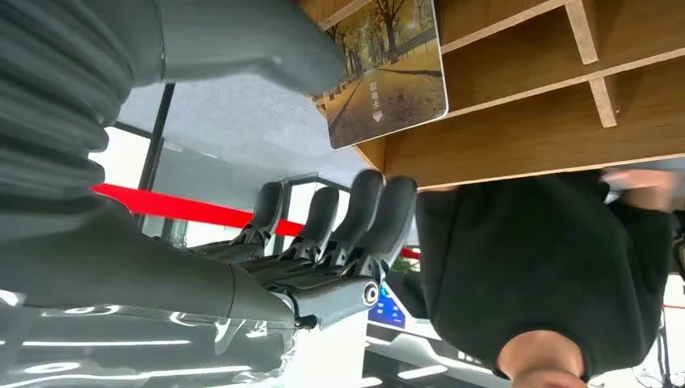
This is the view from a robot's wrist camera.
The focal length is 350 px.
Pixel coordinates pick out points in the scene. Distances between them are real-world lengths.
### what is distance between pixel (581, 322) and pixel (583, 333)
0.017 m

### How far does pixel (581, 322) lie from the point of view of this shot?
A. 0.346 m
B. 0.512 m
B.

### What's the distance from my viewpoint to pixel (583, 333)?
A. 0.193 m
B. 0.314 m
C. 0.119 m
D. 0.511 m
D.

